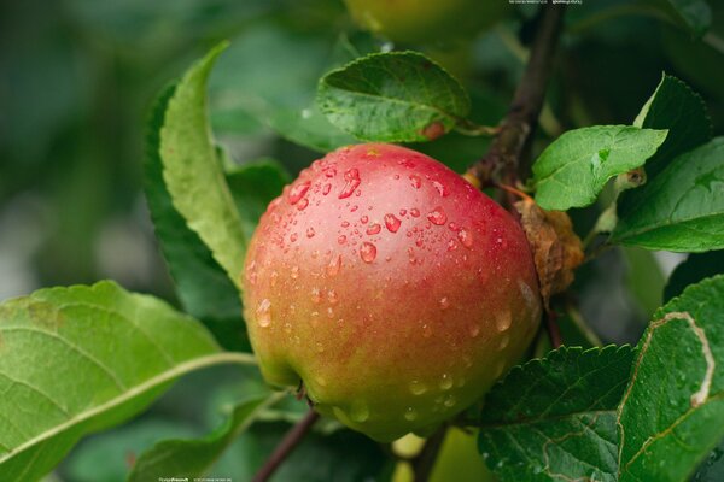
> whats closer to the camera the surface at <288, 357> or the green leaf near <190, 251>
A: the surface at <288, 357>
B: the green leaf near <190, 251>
A
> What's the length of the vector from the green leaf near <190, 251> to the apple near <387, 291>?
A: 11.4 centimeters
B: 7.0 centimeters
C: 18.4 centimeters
A
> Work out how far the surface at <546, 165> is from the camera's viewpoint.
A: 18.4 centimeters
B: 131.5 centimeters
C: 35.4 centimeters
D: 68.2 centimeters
C
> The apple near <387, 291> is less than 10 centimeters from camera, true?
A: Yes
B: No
B
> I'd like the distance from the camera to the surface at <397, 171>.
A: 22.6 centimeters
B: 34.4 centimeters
B
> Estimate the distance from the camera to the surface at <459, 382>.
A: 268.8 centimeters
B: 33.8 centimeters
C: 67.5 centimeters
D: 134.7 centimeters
B
